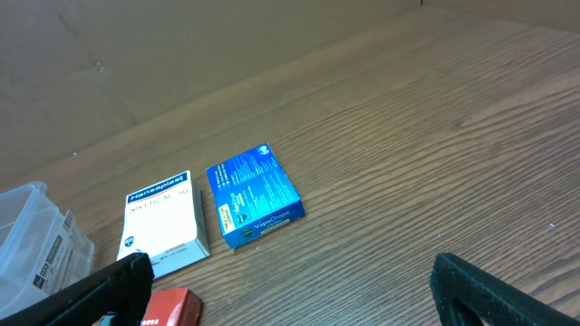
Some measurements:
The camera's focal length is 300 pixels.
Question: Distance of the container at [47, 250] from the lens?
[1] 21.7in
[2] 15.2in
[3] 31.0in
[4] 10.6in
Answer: 4

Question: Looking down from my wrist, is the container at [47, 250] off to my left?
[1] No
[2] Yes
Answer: 2

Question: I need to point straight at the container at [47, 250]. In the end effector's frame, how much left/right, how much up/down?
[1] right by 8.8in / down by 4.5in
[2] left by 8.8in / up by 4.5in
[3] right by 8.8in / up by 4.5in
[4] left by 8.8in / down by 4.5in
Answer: 4

